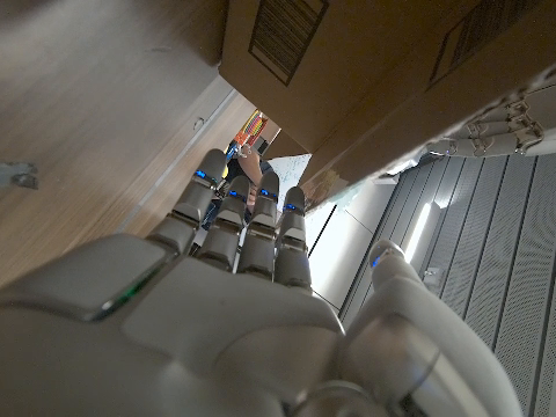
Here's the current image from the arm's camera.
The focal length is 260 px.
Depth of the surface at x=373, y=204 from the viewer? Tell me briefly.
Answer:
The distance from the camera to the surface at x=373, y=204 is 286.8 cm.
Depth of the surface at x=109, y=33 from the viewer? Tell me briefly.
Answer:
The distance from the camera to the surface at x=109, y=33 is 14.1 cm.
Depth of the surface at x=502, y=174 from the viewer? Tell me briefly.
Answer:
The distance from the camera to the surface at x=502, y=174 is 177.3 cm.
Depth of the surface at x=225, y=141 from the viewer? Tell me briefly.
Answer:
The distance from the camera to the surface at x=225, y=141 is 60.0 cm.
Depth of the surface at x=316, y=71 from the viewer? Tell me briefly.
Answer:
The distance from the camera to the surface at x=316, y=71 is 21.5 cm.
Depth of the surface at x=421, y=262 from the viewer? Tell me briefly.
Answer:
The distance from the camera to the surface at x=421, y=262 is 199.8 cm.
